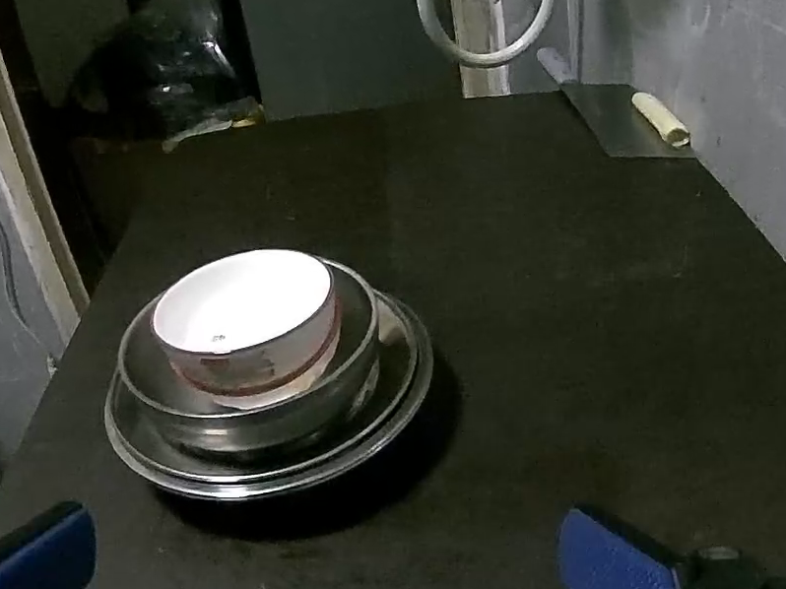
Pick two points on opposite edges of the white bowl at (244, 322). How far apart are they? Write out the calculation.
Actual size ≈ 8.0 cm
Edges: (165, 352), (335, 295)
Apparent size = √((335 − 165)² + (352 − 295)²) = 179 px
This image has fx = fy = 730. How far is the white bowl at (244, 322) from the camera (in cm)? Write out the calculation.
Distance from the camera = focal length × actual size / apparent size = 730 × 8.0 / 179 = 32.6 cm
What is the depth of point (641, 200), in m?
0.498
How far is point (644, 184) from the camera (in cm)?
51.8
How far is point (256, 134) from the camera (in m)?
0.722
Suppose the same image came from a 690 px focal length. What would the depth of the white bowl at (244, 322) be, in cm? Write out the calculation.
Distance from the camera = focal length × actual size / apparent size = 690 × 8.0 / 179 = 30.8 cm
